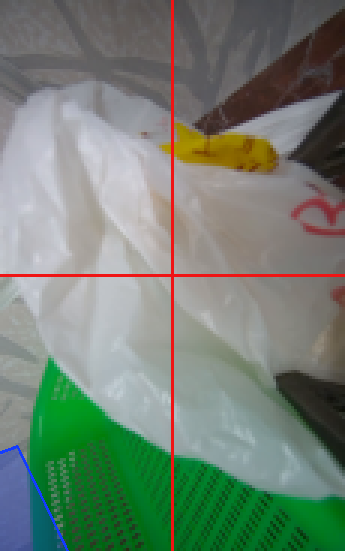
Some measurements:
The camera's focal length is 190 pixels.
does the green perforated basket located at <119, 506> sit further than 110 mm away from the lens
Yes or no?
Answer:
yes
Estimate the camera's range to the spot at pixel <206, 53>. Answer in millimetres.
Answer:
283 mm
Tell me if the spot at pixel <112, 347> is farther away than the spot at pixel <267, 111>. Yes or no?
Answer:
no
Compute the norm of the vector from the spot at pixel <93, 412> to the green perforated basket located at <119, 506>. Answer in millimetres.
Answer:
116 mm
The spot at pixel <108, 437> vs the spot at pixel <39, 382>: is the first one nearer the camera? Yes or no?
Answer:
yes
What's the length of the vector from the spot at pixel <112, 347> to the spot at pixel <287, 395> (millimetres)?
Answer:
58 mm
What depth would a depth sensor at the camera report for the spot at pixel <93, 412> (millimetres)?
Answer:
310 mm
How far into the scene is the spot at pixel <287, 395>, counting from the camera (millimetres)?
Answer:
67 mm
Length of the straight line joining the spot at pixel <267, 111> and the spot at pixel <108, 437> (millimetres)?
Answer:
478 mm
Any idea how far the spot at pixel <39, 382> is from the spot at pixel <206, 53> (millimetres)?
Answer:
609 mm
